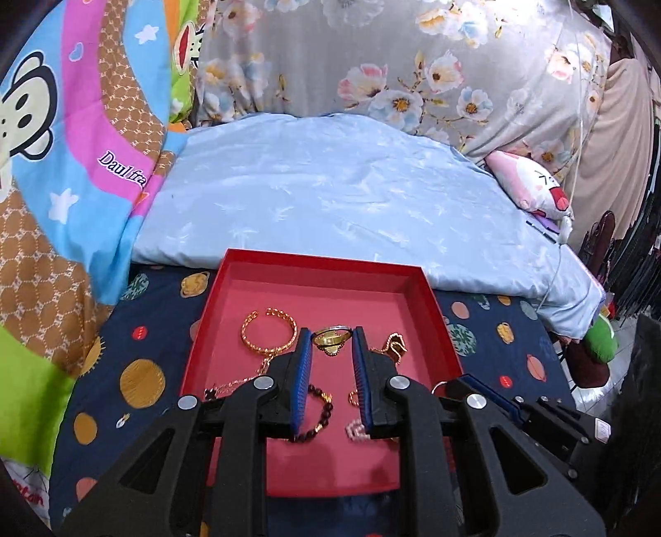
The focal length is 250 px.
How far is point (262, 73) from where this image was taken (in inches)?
28.45

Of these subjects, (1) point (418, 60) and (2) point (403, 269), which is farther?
(1) point (418, 60)

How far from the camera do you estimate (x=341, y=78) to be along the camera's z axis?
2.488 feet

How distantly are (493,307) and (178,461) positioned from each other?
0.437 m

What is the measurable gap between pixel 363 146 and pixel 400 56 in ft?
1.376

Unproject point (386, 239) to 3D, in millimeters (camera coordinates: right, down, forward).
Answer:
(82, -44, 373)

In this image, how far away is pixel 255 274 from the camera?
0.299 m

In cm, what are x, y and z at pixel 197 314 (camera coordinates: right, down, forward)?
(-15.2, 5.2, 25.9)

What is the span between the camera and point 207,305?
214 millimetres

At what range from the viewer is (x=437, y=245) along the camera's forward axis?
15.32 inches

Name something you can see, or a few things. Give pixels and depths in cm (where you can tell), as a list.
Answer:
- twisted gold open bangle (268, 333)
- pale blue pillow (330, 193): 45.2 cm
- thin gold chain (264, 366)
- pink plush toy (532, 186): 70.3 cm
- shallow red cardboard box lid (430, 310): 27.3 cm

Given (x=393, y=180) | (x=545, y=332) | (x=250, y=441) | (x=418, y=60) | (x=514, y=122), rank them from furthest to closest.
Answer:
(x=514, y=122)
(x=418, y=60)
(x=393, y=180)
(x=545, y=332)
(x=250, y=441)

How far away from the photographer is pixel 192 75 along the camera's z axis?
1.796 feet

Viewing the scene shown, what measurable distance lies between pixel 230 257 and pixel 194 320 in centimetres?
8.4

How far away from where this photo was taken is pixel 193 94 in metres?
0.596

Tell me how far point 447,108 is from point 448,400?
110.7cm

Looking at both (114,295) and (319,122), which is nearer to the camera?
(114,295)

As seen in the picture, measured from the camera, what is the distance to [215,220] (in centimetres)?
33.2
